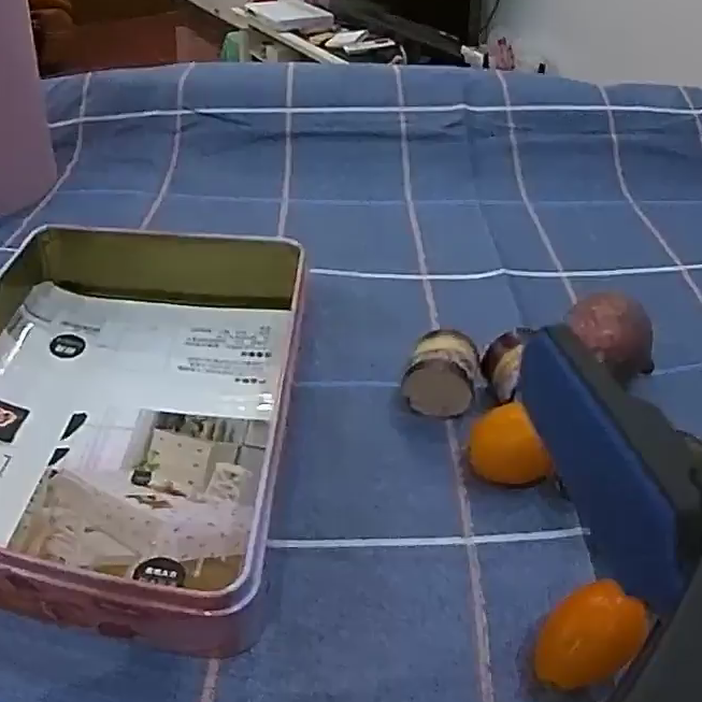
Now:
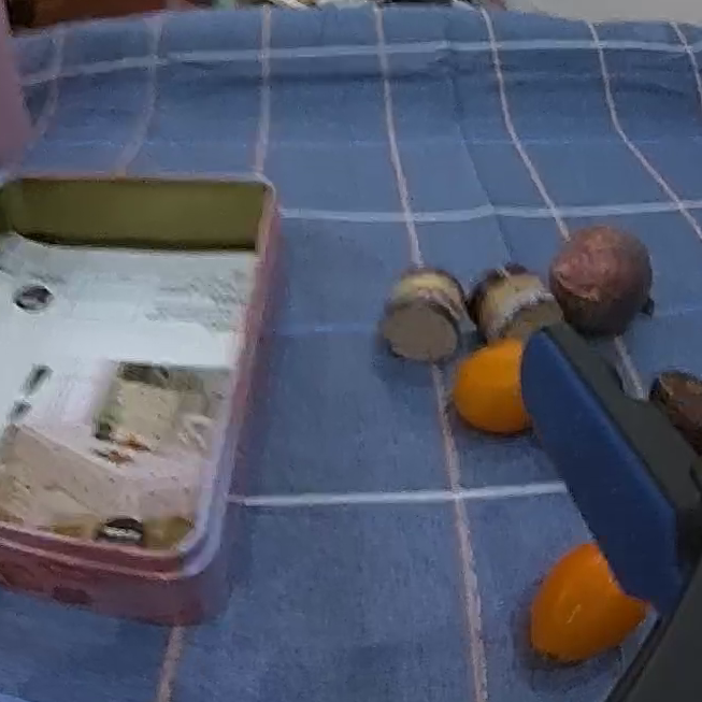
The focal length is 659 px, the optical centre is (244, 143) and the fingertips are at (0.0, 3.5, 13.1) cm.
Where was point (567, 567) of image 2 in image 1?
[570, 605]
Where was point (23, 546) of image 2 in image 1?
[68, 584]
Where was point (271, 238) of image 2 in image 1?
[300, 297]
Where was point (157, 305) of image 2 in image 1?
[188, 357]
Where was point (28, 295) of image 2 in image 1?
[63, 343]
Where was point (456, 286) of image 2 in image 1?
[471, 347]
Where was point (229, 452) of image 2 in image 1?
[267, 498]
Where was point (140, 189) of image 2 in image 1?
[172, 244]
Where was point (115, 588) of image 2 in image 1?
[159, 624]
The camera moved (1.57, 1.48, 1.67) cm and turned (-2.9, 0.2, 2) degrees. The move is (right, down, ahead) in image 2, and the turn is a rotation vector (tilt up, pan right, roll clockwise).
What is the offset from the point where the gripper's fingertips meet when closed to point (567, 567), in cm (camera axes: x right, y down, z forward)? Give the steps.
Match in image 1: (570, 605)
Lens distortion: too large to triangulate
Depth by eye ≈ 14.4 cm
Right of the camera ≈ 9.3 cm
Down from the camera ≈ 12.2 cm
From the fingertips = (right, down, depth) - fingertips = (9.3, 12.2, 14.4) - (0.0, 3.5, 13.1) = (9.3, 8.7, 1.3) cm
If I closed now, would that point be between the fingertips? no
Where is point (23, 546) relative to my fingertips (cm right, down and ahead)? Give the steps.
Match in image 1: (68, 584)
Lens distortion: too large to triangulate
Depth by eye ≈ 15.2 cm
Right of the camera ≈ -6.2 cm
Down from the camera ≈ 11.3 cm
From the fingertips = (right, down, depth) - fingertips = (-6.2, 11.3, 15.2) - (0.0, 3.5, 13.1) = (-6.2, 7.8, 2.1) cm
If I closed now, would that point be between the fingertips? no
